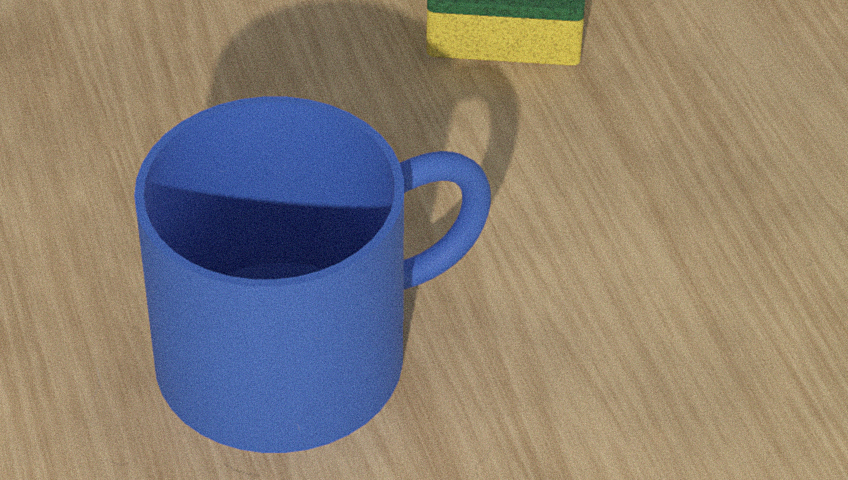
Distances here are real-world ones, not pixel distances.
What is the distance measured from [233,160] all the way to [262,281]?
0.08 metres

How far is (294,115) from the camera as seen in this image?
0.74 metres

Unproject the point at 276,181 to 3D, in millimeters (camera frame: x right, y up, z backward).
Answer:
(-51, 20, -760)

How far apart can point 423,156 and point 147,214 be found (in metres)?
0.09

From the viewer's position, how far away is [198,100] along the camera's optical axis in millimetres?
855

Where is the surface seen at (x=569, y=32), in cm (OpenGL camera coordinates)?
(5.6, 8.0, -85.6)

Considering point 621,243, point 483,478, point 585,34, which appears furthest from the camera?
point 585,34

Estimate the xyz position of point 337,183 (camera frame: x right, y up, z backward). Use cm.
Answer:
(-3.0, 1.9, -75.3)

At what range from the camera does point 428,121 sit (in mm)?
848

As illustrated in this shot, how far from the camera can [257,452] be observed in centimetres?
73.6

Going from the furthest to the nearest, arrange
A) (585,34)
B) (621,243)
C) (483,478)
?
1. (585,34)
2. (621,243)
3. (483,478)

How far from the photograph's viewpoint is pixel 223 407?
0.72 meters

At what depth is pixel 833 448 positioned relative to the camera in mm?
740

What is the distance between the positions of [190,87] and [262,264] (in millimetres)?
103

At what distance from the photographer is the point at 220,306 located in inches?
27.02

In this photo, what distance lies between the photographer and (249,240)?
0.78 m

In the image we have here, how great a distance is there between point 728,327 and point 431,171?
5.00 inches

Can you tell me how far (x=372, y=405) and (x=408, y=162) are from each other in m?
0.08

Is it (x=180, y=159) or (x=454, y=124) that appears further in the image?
(x=454, y=124)

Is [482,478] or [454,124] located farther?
[454,124]

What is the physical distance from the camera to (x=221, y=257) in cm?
77.9

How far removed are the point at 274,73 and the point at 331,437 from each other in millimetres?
186
